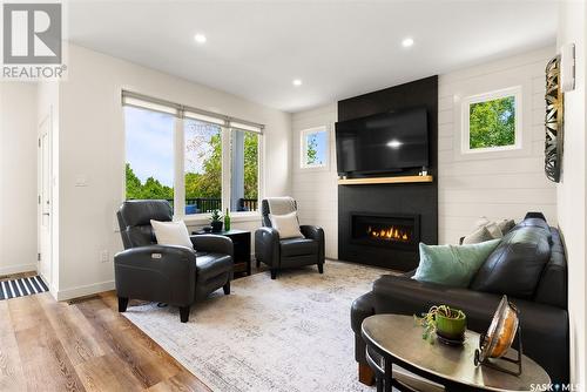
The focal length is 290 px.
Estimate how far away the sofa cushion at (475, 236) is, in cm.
215.1
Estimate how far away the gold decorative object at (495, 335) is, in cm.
95.7
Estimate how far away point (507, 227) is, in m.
2.55
